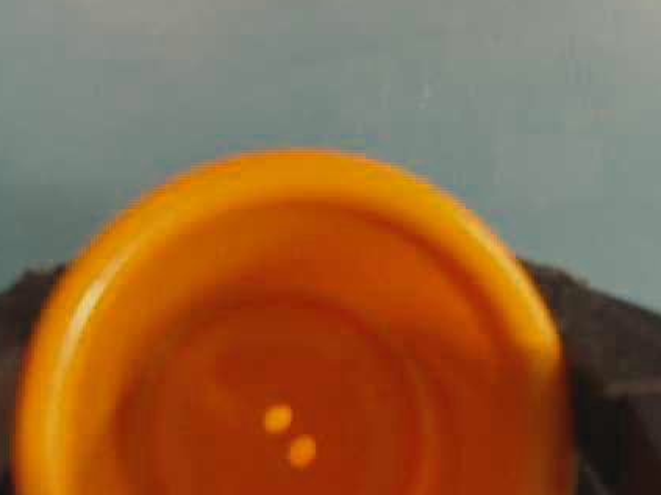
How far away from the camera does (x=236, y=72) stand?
241 mm

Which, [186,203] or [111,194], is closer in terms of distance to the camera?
[186,203]

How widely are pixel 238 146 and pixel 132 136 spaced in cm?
2.5

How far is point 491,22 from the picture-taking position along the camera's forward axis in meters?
0.251

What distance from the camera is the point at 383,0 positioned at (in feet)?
0.818

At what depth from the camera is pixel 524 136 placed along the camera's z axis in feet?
0.806

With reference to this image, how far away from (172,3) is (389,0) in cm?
5.4

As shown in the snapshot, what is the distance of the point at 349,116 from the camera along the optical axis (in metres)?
0.242

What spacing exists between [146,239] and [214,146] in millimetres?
127

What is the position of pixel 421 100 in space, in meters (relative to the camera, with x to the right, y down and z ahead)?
(0.022, -0.036, 0.245)

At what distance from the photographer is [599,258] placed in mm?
241

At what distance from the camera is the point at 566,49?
252mm

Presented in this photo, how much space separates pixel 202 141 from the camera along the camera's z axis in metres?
0.237

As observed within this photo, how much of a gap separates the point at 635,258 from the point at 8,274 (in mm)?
148

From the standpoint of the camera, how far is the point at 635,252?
0.242m

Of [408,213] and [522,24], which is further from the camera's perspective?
[522,24]

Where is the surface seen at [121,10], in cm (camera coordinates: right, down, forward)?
(-5.2, -5.9, 24.2)

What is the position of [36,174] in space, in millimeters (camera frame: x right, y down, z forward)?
(-69, -17, 231)

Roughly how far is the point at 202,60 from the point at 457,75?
0.063 m
